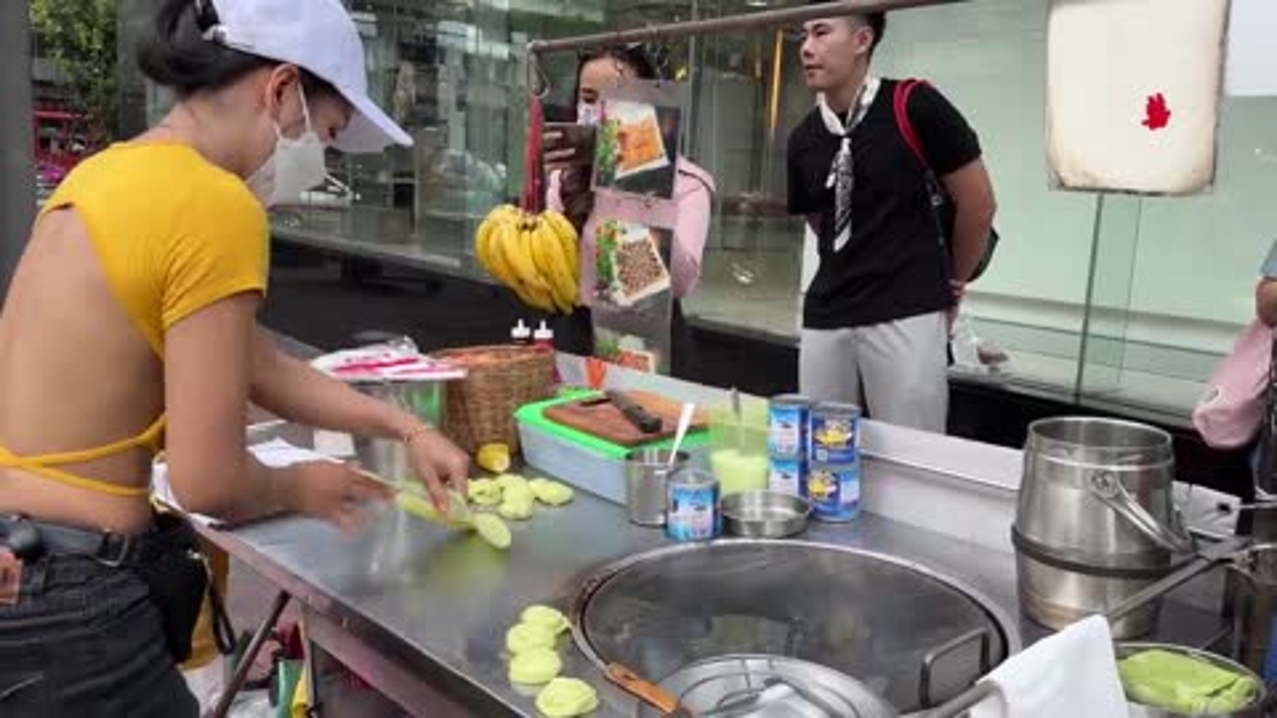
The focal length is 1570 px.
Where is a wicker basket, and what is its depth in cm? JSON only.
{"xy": [493, 392], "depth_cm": 244.3}
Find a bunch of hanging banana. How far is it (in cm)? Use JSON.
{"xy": [530, 256], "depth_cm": 263.2}
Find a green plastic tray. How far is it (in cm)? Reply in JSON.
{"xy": [591, 440], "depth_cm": 229.5}
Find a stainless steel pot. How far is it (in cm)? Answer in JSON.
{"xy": [1097, 519], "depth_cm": 177.5}
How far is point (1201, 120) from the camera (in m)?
1.766
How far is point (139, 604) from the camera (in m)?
1.845
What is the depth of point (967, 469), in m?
2.116
